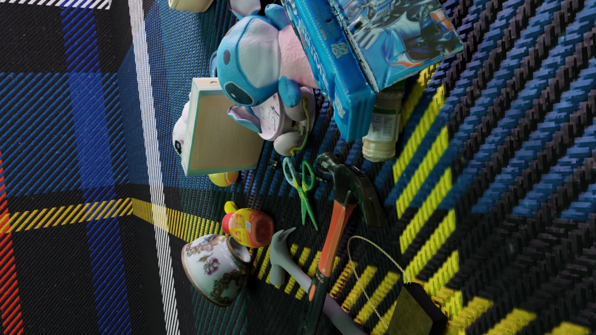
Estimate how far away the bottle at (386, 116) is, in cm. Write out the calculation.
Edge pixels: (389, 86), (376, 162)
Actual size ~ 8.5 cm
Size in the image = sqrt((389 - 376)**2 + (162 - 86)**2) = 77 px
Focal length ~ 430 px
Distance = focal length * actual size / size in the image = 430 * 8.5 / 77 = 47.5 cm
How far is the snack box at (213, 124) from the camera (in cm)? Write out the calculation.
Edge pixels: (217, 77), (217, 172)
Actual size ~ 16.9 cm
Size in the image = 172 - 77 = 95 px
Distance = focal length * actual size / size in the image = 430 * 16.9 / 95 = 76.5 cm
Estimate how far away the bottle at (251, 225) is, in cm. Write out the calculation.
Edge pixels: (228, 228), (274, 228)
Actual size ~ 9.0 cm
Size in the image = 274 - 228 = 46 px
Distance = focal length * actual size / size in the image = 430 * 9.0 / 46 = 84.1 cm
